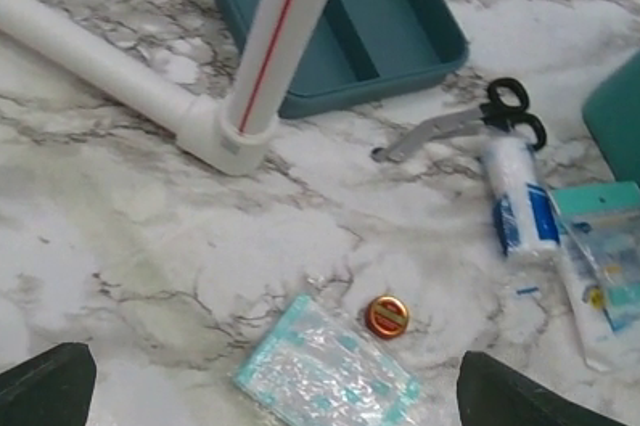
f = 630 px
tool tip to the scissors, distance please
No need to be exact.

about 375 mm

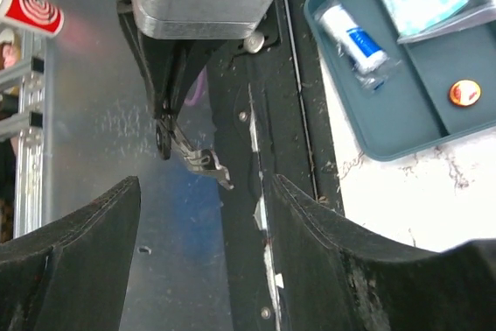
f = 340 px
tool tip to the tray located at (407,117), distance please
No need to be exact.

about 296 mm

